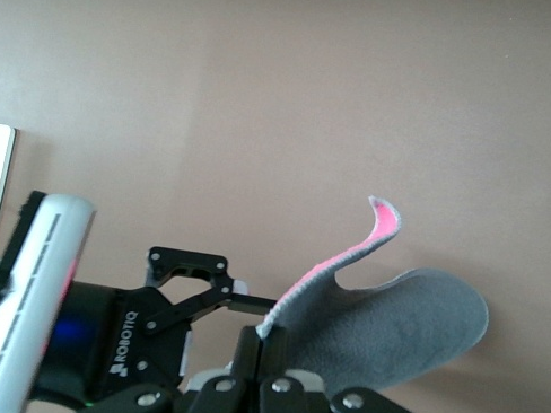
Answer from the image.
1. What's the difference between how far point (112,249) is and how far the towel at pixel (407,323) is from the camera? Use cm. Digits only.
44.2
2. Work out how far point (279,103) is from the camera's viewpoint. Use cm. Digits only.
55.9
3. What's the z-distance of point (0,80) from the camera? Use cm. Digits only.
83.2
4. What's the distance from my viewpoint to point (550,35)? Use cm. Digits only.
42.3
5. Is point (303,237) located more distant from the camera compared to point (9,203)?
No.
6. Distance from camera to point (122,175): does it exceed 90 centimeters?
No.
